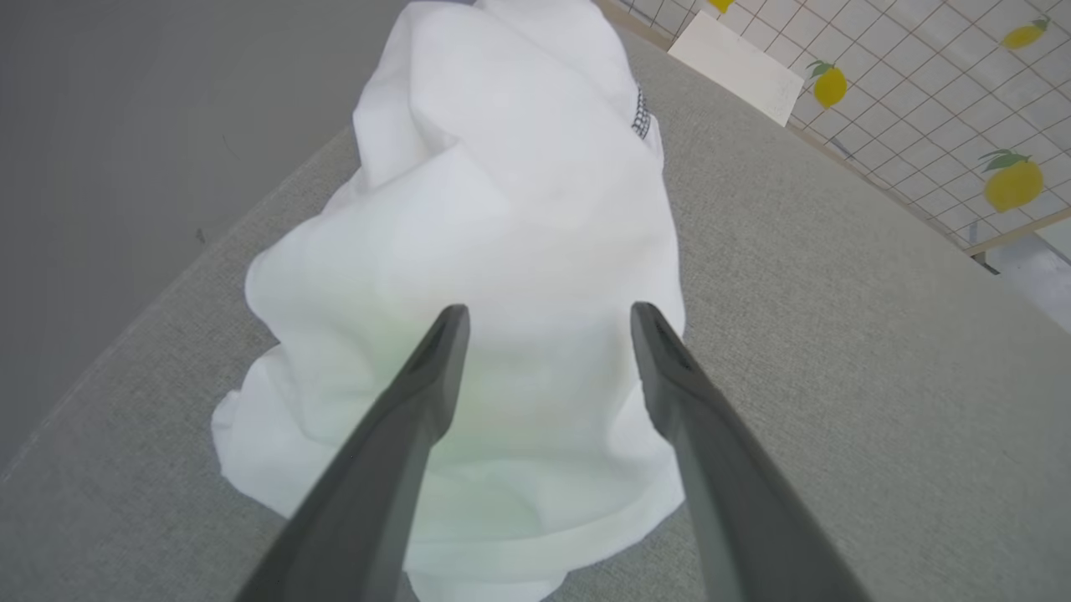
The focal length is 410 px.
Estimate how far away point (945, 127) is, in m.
0.596
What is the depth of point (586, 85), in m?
0.158
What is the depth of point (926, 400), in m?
0.221
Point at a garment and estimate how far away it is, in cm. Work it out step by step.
Location: (563, 486)
Edge pixels: (248, 301), (682, 301)
Size in pixels = 682 - 248 = 434 px
Actual size ~ 14.4 cm
Depth = focal length * actual size / size in pixels = 410 * 14.4 / 434 = 13.6 cm
